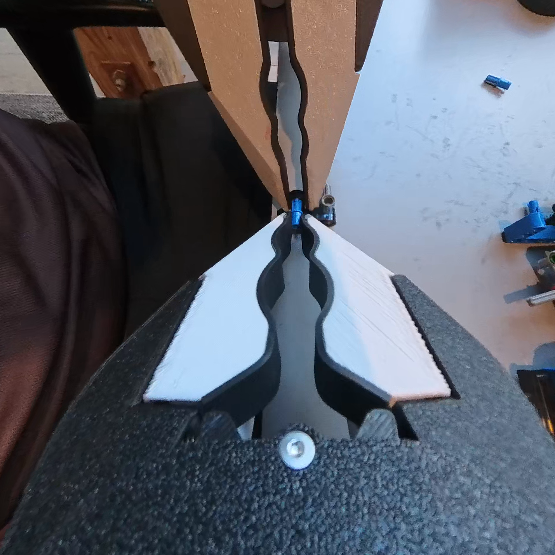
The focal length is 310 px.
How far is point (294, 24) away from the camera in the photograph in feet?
0.36

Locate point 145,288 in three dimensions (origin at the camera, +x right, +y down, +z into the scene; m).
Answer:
(-0.097, 0.006, 0.244)

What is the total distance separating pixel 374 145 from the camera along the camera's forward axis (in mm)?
180

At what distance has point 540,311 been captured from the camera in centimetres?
15.4

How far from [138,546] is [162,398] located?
0.02 metres

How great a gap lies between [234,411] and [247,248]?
55 millimetres

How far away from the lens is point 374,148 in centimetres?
17.9

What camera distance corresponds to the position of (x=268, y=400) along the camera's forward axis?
79 mm

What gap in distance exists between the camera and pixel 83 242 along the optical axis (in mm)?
207

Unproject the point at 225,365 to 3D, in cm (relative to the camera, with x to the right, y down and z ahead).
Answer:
(-1.1, 1.9, 7.3)

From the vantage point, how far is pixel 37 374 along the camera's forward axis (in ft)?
0.56

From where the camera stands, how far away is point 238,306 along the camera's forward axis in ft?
0.29

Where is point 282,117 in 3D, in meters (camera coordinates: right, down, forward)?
(0.004, -0.100, 0.186)

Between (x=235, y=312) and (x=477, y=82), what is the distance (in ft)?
0.74

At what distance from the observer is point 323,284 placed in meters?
0.10

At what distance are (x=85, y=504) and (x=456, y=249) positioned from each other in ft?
0.57
